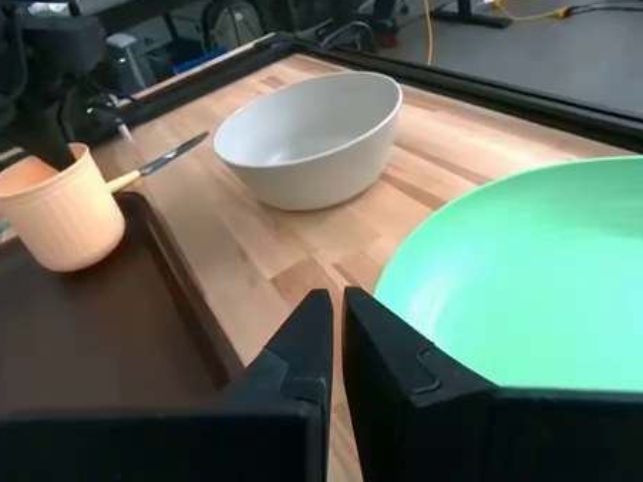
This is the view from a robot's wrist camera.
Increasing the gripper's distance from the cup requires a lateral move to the right.
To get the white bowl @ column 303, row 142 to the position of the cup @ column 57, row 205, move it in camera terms 20.9cm to the left, 7.0cm down and 9.8cm back.
